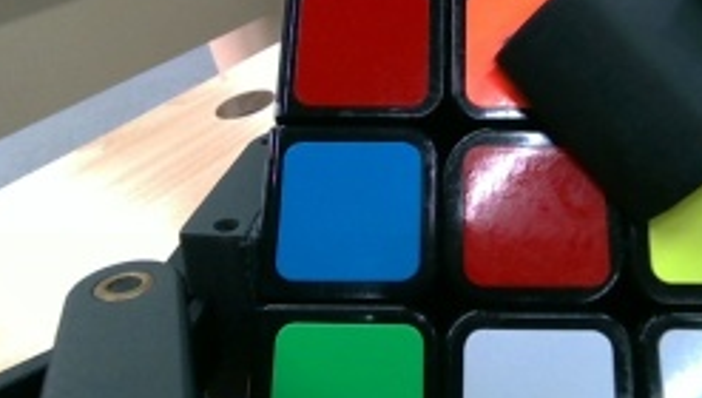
distance the point at (x=260, y=38) and the cube near (x=444, y=245)
Report lengths in centimetres.
Answer: 198.5
Given 100 centimetres, is the point at (x=260, y=38) nearer the camera than that?
Answer: No
does the camera sit more than 3 centimetres from the cube near (x=444, y=245)
Answer: Yes
Checking: how far is the point at (x=663, y=385) from my camera right now, in centimetres?
Answer: 6.3
